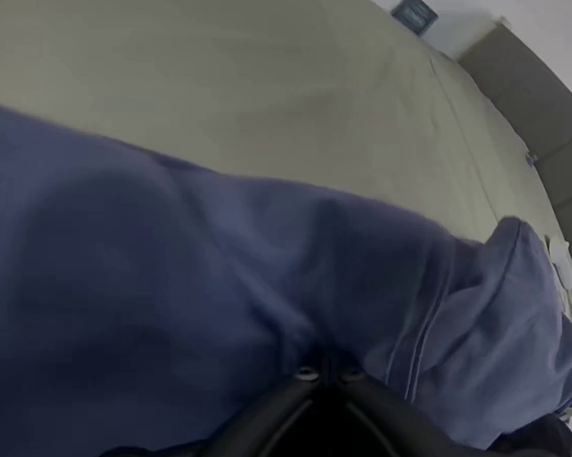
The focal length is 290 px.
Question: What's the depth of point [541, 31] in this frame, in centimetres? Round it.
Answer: Around 82 cm

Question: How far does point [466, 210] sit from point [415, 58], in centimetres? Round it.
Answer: Around 39 cm

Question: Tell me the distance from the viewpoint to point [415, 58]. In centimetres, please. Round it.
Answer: Around 48 cm

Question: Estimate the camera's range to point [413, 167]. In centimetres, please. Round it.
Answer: Around 25 cm

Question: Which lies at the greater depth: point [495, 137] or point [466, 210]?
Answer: Point [495, 137]

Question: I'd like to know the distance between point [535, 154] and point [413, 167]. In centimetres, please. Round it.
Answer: Around 73 cm

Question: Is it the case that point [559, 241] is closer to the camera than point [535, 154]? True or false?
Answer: True

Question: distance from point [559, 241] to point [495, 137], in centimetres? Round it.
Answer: Around 31 cm

